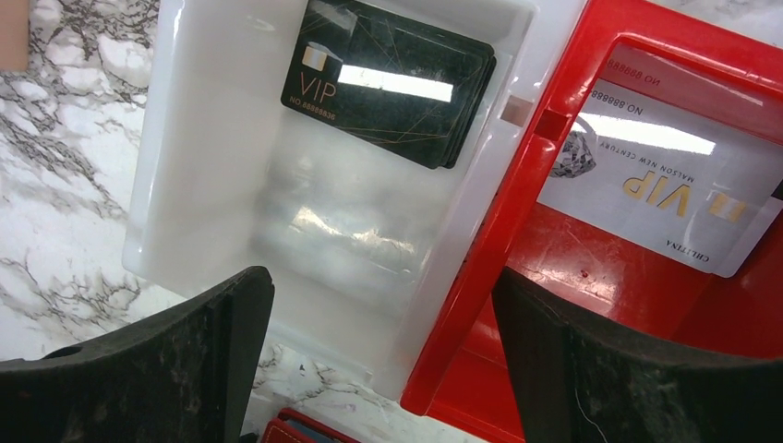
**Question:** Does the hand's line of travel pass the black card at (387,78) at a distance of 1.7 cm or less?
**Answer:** no

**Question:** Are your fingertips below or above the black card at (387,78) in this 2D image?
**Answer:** below

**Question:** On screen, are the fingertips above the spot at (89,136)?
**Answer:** no

